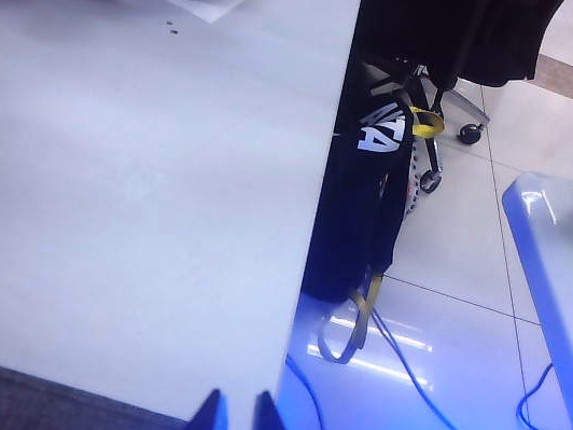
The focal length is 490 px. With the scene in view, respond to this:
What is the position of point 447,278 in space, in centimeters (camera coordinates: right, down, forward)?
(44.3, 17.4, 135.0)

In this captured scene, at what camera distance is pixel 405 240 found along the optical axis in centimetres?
138.6

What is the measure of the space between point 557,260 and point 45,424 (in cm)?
34.7

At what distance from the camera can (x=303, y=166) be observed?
1.133 feet

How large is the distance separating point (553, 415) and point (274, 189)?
1.186m

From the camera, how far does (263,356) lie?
25.6 centimetres

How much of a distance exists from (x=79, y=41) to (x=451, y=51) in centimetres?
101.2

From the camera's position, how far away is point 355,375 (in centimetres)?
111.1

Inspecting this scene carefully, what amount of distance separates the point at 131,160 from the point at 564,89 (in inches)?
92.20

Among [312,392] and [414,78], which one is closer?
[312,392]

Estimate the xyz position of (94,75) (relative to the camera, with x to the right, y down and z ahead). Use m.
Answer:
(-0.134, -0.097, 0.340)

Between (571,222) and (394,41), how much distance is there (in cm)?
90.9

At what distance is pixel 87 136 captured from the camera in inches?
12.08

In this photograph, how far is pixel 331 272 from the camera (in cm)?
108.6

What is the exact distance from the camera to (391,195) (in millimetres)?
1053

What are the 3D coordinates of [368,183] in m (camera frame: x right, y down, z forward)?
(0.161, -0.061, 0.954)

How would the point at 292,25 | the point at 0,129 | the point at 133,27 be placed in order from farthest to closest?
the point at 292,25 → the point at 133,27 → the point at 0,129

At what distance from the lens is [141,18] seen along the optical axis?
392 millimetres

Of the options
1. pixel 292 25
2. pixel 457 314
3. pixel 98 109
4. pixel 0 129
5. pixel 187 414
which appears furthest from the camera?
pixel 457 314

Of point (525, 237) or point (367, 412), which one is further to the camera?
point (367, 412)

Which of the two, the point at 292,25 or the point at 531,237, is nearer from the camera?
the point at 531,237

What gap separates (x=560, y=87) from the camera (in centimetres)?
216.5

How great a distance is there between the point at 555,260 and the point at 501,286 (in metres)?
1.109
